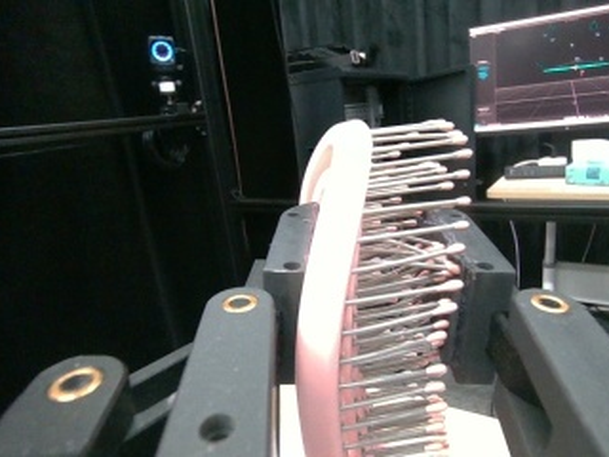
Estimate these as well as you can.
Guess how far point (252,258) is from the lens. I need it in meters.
Its depth is about 1.59 m.
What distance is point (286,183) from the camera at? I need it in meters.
1.51 m.
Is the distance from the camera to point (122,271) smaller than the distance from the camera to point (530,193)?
no
